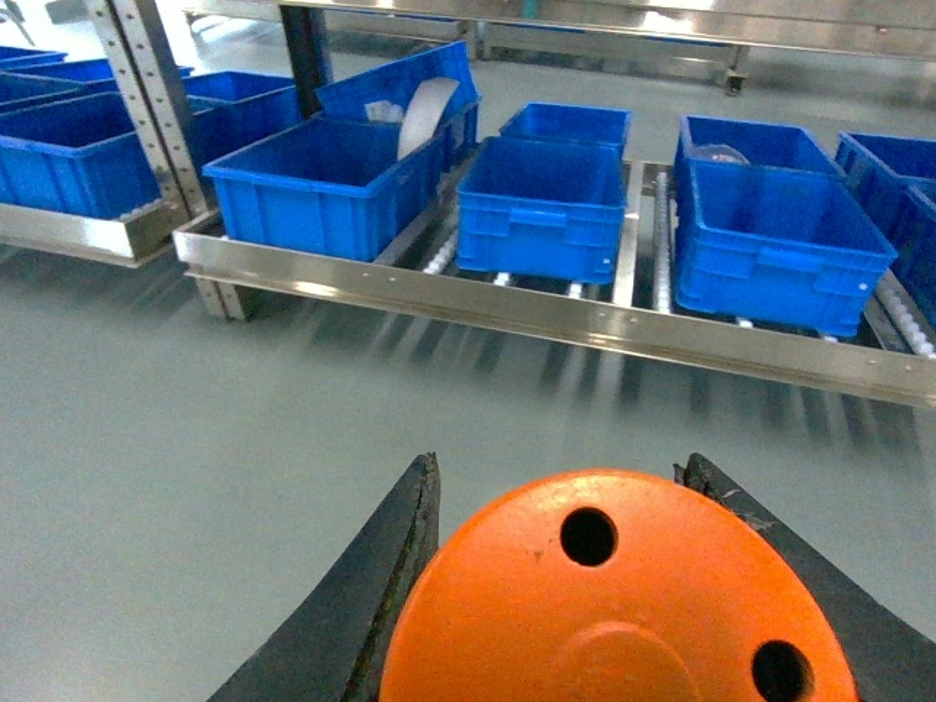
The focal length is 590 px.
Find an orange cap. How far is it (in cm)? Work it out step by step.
Pixel: (606, 585)
Endpoints: (417, 585), (803, 585)
Apparent size = 803 - 417 = 386 px
Physical size ≈ 4.2 cm
Distance from the camera = focal length × physical size / apparent size = 590 × 4.2 / 386 = 6.4 cm
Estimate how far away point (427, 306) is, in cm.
114.5
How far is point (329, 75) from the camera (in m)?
1.740
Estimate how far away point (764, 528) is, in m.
0.076
